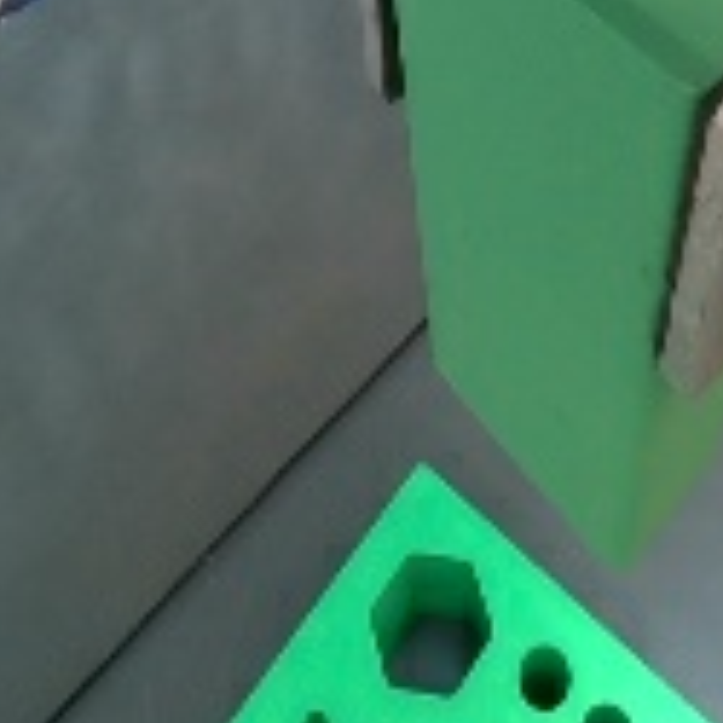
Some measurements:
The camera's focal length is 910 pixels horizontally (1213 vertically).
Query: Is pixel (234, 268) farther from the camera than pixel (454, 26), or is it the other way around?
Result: pixel (234, 268)
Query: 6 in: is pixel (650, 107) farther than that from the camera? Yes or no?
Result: no
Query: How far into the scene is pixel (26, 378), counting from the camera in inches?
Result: 17 in
